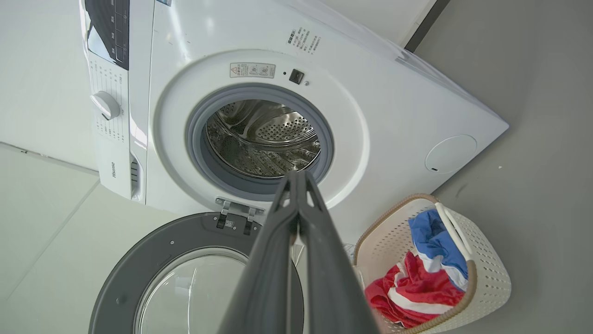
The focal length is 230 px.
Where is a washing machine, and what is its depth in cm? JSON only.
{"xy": [252, 89], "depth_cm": 43.5}
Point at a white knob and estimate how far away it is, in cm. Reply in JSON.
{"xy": [105, 108], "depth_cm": 44.2}
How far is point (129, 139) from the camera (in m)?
0.51
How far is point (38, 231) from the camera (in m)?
1.02
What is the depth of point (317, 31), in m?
0.35
